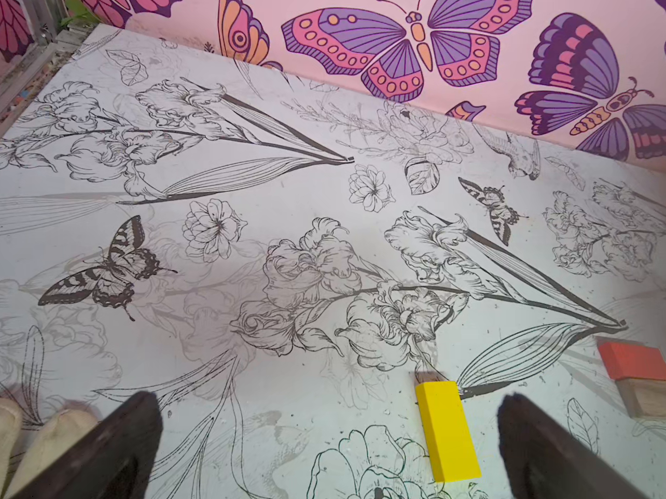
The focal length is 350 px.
### A tray lid slides in from the camera's right side. Which is hidden first: the yellow rectangular block at (442, 410) or the plain-wood block at (653, 399)?
the plain-wood block

### Numbering the items starting from the image's right edge, which gets number 1, the red block at (632, 360) or the yellow rectangular block at (442, 410)?
the red block

